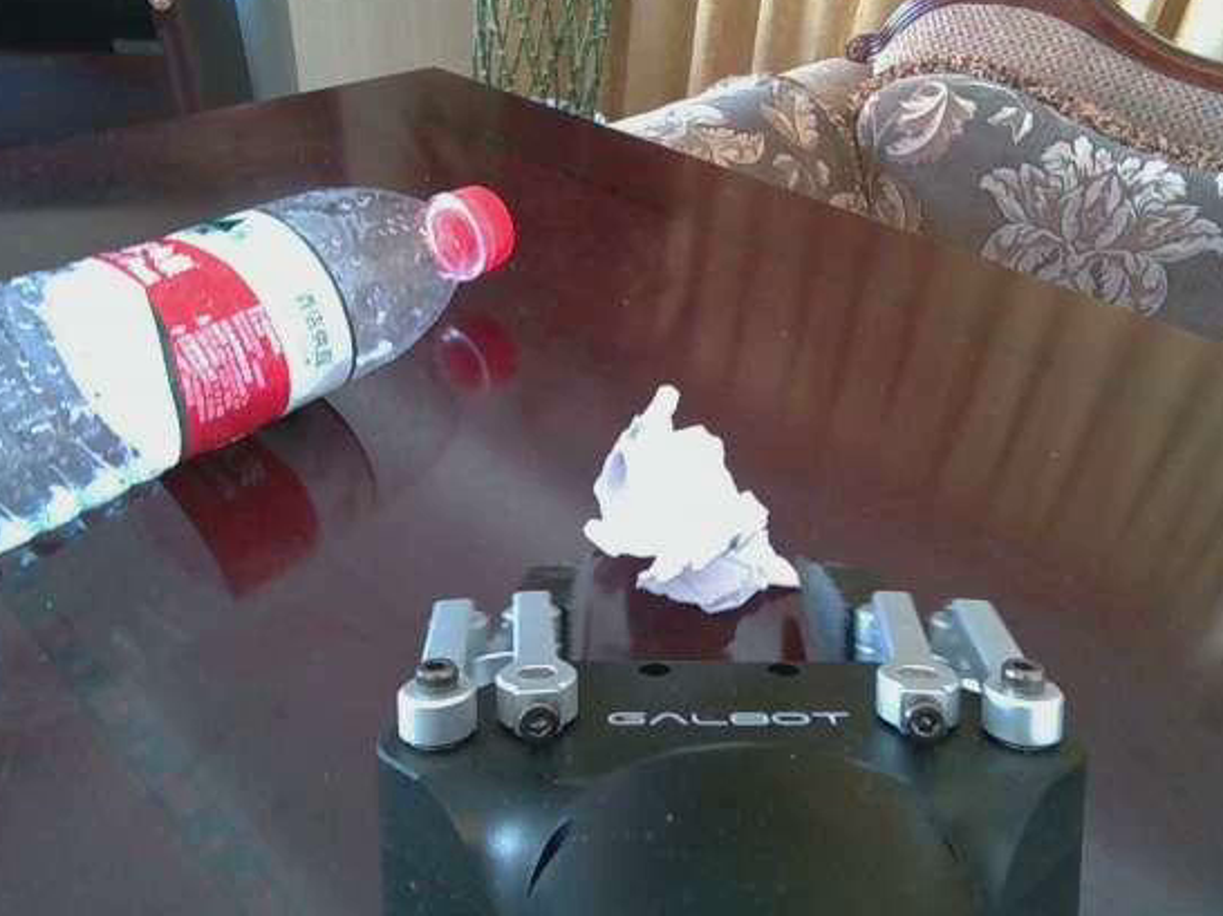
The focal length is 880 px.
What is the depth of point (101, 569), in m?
0.230
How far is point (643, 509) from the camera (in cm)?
23.7
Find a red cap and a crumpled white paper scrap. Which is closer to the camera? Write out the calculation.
Red cap: pixel (467, 229), depth ≈ 32.1 cm
Crumpled white paper scrap: pixel (686, 509), depth ≈ 23.4 cm
Depths: 23.4 < 32.1
Answer: crumpled white paper scrap
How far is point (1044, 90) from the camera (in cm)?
126.6
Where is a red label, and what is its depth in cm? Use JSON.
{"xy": [229, 341], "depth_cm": 23.7}
